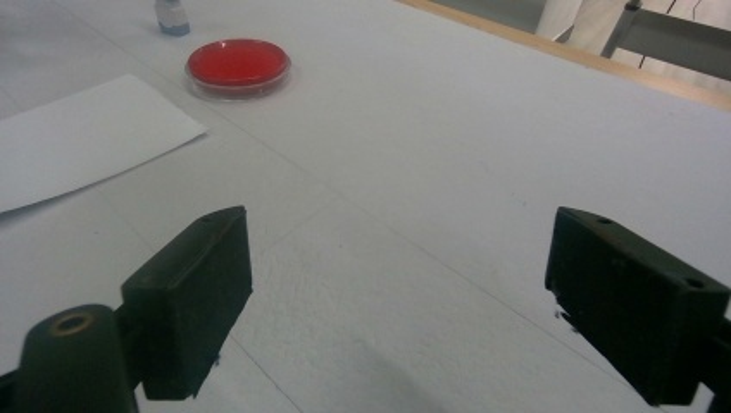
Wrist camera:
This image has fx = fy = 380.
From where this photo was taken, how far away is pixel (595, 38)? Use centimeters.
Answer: About 207.1 cm from the camera.
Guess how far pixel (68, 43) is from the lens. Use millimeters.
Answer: Estimated at 324 mm.
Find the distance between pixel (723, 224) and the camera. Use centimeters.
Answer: Maybe 21.8 cm.
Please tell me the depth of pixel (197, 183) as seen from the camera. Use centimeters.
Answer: Somewhere near 21.4 cm.
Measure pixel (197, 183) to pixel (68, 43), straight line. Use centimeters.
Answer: Roughly 23.5 cm in a straight line.
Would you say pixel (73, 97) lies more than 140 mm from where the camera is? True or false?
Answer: true
